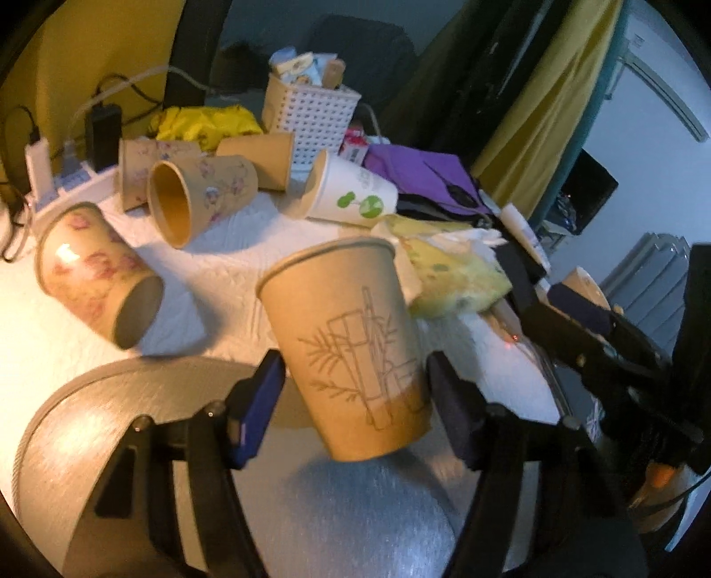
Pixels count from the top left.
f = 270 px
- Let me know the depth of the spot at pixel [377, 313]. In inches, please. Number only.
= 4.1
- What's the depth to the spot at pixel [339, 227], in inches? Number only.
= 10.9
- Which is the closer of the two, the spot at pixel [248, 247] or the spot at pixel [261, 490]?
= spot at pixel [261, 490]
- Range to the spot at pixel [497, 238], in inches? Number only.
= 9.7
